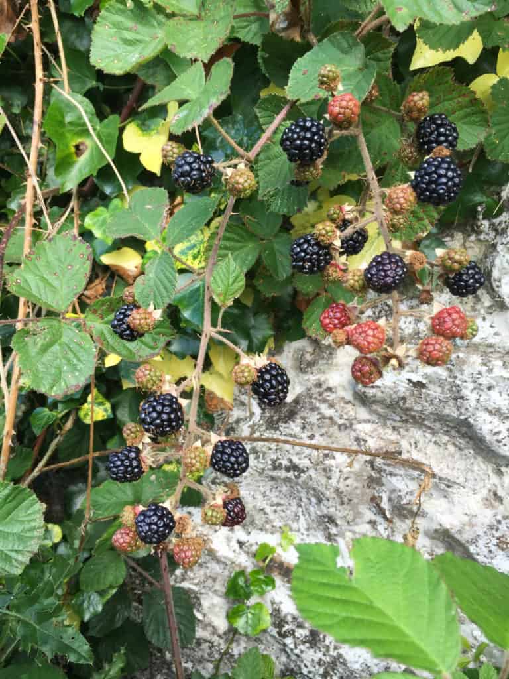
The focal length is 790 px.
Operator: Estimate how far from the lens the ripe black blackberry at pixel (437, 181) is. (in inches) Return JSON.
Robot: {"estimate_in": 11.5}
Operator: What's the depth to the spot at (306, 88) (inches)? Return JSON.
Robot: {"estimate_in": 12.6}
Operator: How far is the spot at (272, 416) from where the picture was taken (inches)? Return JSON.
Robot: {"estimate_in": 16.6}
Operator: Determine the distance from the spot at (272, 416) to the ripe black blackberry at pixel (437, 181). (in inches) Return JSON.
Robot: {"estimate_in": 6.8}
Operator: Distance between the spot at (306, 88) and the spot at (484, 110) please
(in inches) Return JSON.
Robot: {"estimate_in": 3.2}
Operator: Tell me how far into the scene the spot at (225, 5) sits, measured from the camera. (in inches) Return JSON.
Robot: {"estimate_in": 13.6}
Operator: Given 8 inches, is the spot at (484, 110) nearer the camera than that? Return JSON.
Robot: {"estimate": false}
